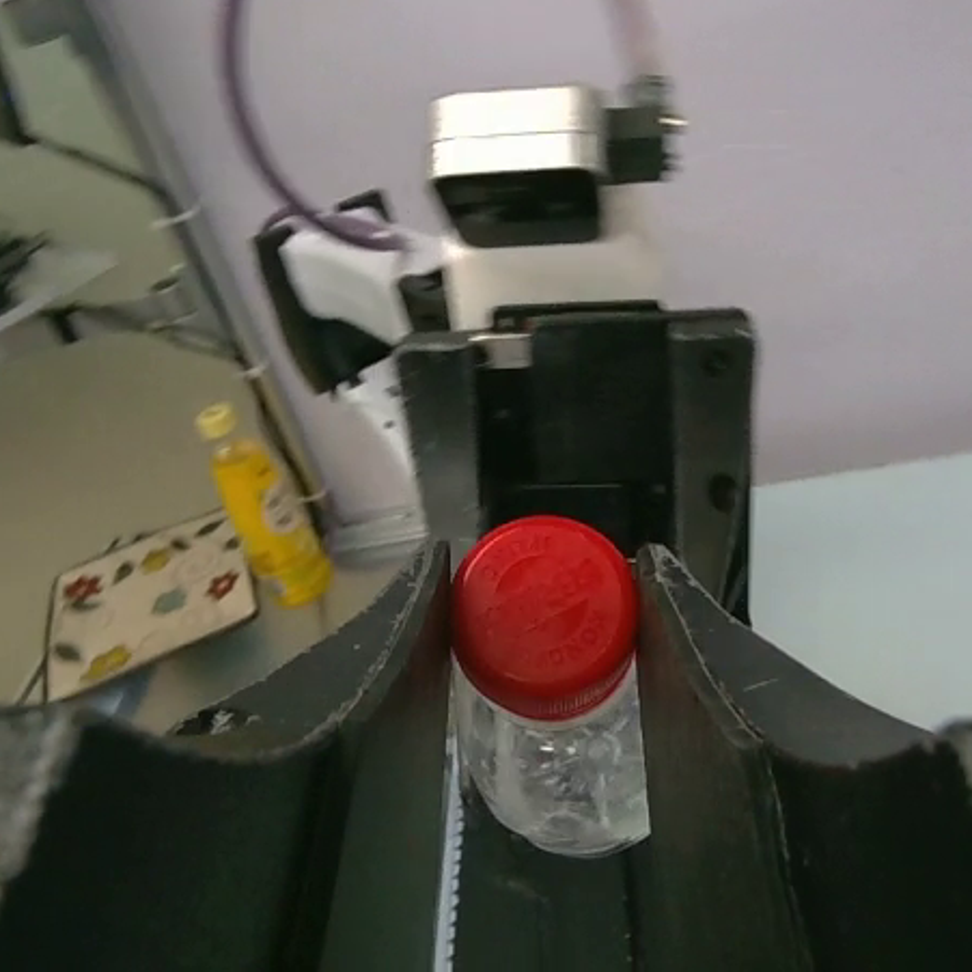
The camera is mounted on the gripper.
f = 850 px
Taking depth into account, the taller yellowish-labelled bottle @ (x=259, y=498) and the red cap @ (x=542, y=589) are 0.697 metres apart.
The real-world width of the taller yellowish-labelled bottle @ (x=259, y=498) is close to 0.062 metres.
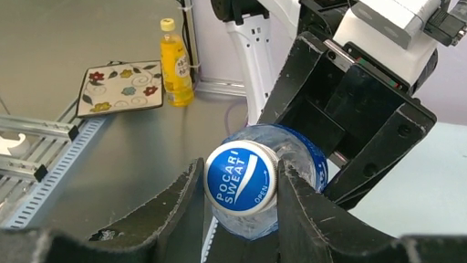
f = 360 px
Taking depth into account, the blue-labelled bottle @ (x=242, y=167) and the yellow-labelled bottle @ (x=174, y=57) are 0.719 metres apart.
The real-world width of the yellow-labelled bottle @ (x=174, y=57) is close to 0.061 metres.
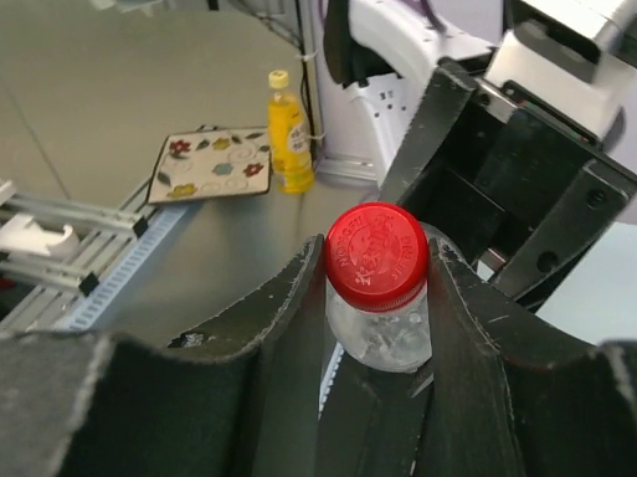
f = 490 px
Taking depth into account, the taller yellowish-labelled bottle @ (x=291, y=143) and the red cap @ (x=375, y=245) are 0.682 metres apart.
